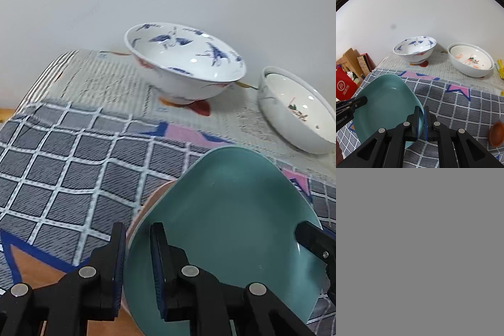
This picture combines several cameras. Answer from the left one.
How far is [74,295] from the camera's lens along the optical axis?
5.9 cm

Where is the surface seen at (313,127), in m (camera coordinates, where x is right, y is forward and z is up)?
(0.303, 0.378, 0.084)

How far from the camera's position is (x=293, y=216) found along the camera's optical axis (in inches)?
6.25

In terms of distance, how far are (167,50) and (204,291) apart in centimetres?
37.7

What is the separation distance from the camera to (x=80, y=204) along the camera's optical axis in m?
0.187

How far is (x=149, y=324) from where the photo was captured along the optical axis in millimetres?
97

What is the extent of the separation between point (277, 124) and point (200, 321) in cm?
33.3

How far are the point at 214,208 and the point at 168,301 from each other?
0.324ft

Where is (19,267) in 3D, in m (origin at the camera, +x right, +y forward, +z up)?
(-0.118, 0.137, -0.082)

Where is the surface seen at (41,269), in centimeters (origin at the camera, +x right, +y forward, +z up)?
(-10.0, 14.2, -8.2)

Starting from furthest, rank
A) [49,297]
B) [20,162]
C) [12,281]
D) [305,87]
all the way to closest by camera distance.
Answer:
[305,87] > [20,162] > [12,281] > [49,297]

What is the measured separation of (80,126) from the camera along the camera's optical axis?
0.253m

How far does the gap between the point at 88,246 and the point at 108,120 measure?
162 mm

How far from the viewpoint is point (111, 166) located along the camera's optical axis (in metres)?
0.217

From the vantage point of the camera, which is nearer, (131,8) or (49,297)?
(49,297)

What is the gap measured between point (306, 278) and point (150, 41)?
0.379m

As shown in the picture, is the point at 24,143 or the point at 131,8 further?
the point at 131,8

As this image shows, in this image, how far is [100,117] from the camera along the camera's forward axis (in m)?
0.268

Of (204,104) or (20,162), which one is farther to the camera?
(204,104)

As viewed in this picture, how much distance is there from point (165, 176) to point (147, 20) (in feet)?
0.972

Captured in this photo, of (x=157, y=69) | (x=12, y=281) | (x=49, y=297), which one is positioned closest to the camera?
(x=49, y=297)

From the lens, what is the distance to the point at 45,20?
0.315 m

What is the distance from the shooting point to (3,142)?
0.212 meters
